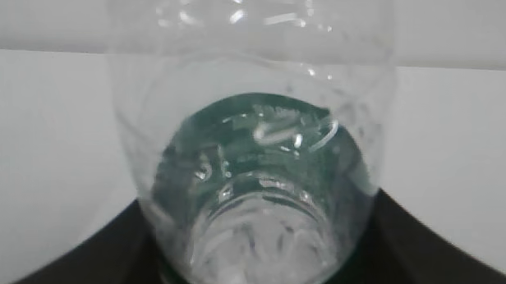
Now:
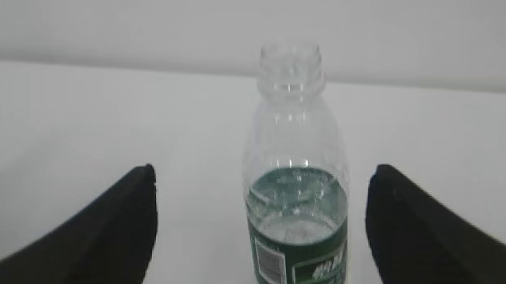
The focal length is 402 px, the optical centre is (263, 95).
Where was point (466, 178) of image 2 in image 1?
[463, 164]
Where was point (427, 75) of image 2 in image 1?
[417, 51]
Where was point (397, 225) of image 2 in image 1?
on the gripper
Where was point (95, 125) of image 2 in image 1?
[52, 113]
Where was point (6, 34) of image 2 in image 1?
out of view
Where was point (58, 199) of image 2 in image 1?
[5, 200]
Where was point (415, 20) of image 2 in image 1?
out of view
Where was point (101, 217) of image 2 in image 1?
on the gripper
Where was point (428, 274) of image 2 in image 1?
on the gripper
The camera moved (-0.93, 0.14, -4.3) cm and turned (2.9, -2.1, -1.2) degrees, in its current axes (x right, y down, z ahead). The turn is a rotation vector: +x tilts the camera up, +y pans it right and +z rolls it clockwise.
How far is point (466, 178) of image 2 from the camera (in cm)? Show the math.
In image 1: (463, 164)
Lens distortion: small
Without the rotation = (463, 164) rotated by (-2.9, 2.1, 1.2) degrees = (482, 191)
Disparity in x = 482 - 466 = 16 px
Pixels from centre = 482 - 263 = 219 px
Depth = (focal length * move right - pixels from centre * move ahead) / disparity = (402 * (-0.93) - 219 * (-4.3)) / 16 = (-373.86 - (-941.7)) / 16 = 567.84 / 16 = 35.5 cm
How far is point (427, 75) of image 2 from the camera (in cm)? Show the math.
In image 1: (417, 51)
Lens distortion: small
Without the rotation = (417, 51) rotated by (-2.9, 2.1, 1.2) degrees = (434, 74)
Disparity in x = 434 - 427 = 7 px, too small to triangulate
Depth: about 50.2 cm
